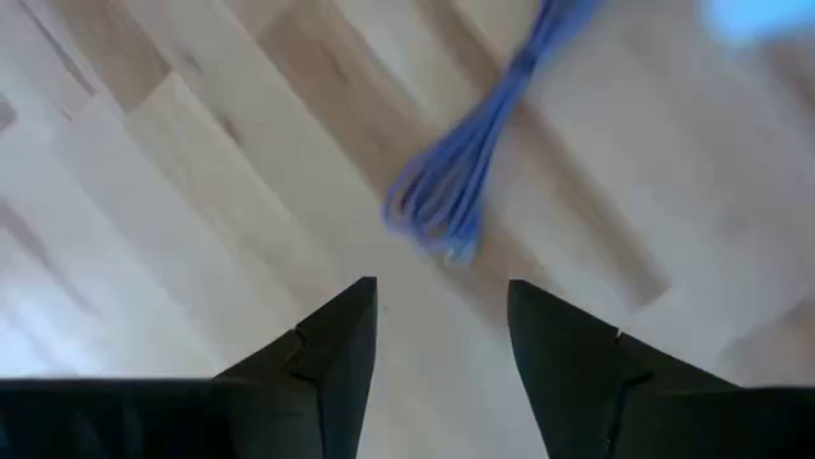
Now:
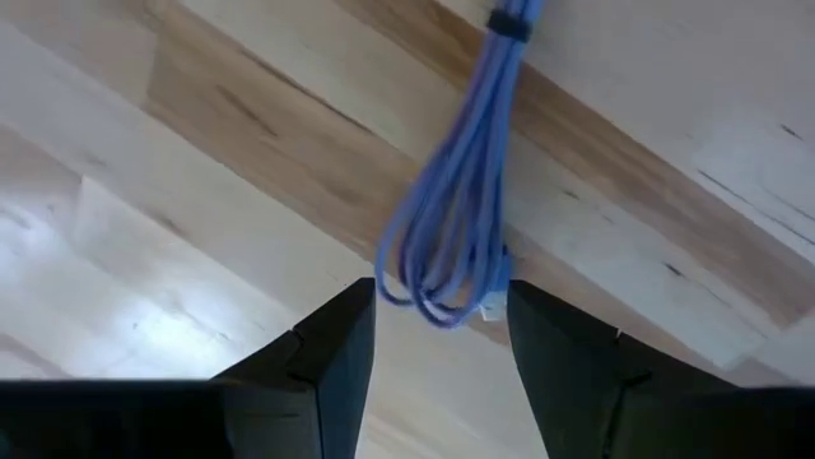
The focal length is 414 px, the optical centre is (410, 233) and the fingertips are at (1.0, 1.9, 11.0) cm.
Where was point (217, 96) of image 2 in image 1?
[318, 49]
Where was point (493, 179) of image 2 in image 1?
[486, 155]
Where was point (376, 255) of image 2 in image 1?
[386, 192]
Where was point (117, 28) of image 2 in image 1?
out of view
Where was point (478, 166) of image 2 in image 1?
[478, 146]
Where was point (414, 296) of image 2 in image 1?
[408, 223]
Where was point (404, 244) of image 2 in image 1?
[411, 187]
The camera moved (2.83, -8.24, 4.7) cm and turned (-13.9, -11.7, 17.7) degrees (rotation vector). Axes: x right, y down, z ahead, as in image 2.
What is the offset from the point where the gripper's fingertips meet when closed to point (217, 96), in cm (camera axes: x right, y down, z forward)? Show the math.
In image 1: (318, 49)
Lens distortion: small
Corrected for the turn = (318, 49) rotated by (13.9, 11.7, -17.7) degrees = (324, -46)
Parallax in y = -46 - 96 = -142 px
Pixels from centre = -46 - 233 = -279 px
Depth = (focal length × move down - pixels from centre × move ahead) / parallax = (414 × (-8.24) - (-279) × 4.7) / (-142) = (-3411.36 - (-1311.3)) / (-142) = -2100.06 / (-142) = 14.8 cm
Right of the camera = (x - centre x) × depth / focal length = (217 - 410) × 14.8 / 414 = -6.9 cm
Down from the camera = (y - centre y) × depth / focal length = (96 - 233) × 14.8 / 414 = -4.9 cm
From the fingertips = (right, down, depth) - fingertips = (-6.9, -4.9, 14.8) - (1.0, 1.9, 11.0) = (-7.9, -6.8, 3.8) cm
Between the fingers? no
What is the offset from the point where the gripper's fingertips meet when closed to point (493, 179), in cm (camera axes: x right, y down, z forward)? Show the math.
In image 1: (486, 155)
Lens distortion: small
Corrected for the turn = (486, 155) rotated by (13.9, 11.7, -17.7) degrees = (539, -1)
Parallax in y = -1 - 179 = -180 px
Pixels from centre = -1 - 233 = -234 px
Depth = (focal length × move down - pixels from centre × move ahead) / parallax = (414 × (-8.24) - (-234) × 4.7) / (-180) = (-3411.36 - (-1099.8)) / (-180) = -2311.56 / (-180) = 12.8 cm
Right of the camera = (x - centre x) × depth / focal length = (493 - 410) × 12.8 / 414 = 2.6 cm
Down from the camera = (y - centre y) × depth / focal length = (179 - 233) × 12.8 / 414 = -1.7 cm
From the fingertips = (right, down, depth) - fingertips = (2.6, -1.7, 12.8) - (1.0, 1.9, 11.0) = (1.6, -3.6, 1.8) cm
Between the fingers? no
